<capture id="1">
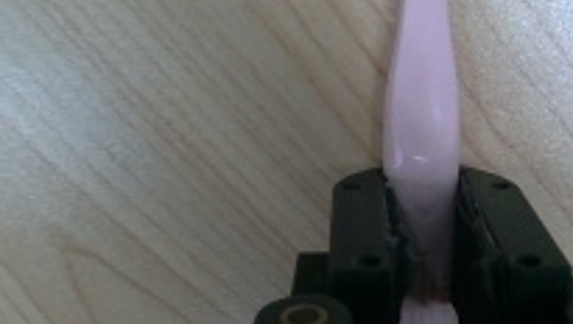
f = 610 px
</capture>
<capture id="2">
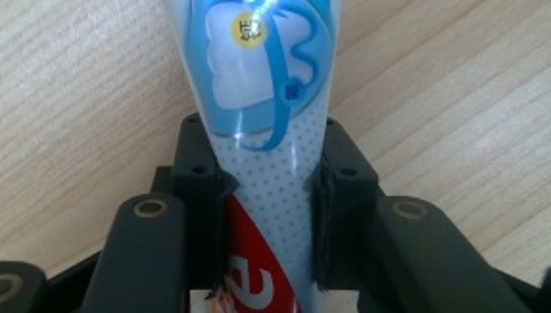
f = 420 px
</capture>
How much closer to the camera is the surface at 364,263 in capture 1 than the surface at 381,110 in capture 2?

46 mm.

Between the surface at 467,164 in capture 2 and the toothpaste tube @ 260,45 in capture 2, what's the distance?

Around 82 mm.

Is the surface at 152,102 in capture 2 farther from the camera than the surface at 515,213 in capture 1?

Yes.

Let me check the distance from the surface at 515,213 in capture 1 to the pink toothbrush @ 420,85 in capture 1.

Around 22 mm.

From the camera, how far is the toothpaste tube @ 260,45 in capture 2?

Around 72 mm.

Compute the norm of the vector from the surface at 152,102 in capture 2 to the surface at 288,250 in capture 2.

Around 55 mm.

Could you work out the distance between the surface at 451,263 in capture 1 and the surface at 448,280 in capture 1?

Around 3 mm.

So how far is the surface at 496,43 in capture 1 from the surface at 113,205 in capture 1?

Around 75 mm.

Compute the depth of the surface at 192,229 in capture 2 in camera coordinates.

Around 79 mm.

